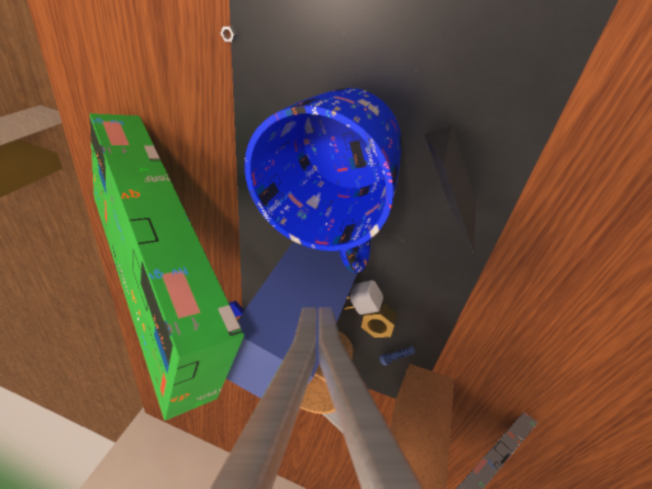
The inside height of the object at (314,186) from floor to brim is 76 mm.
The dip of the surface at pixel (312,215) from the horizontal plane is 84°.
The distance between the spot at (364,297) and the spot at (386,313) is 39 mm.
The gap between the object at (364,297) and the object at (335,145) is 56 mm.
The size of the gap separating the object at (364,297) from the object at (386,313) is 6 mm.
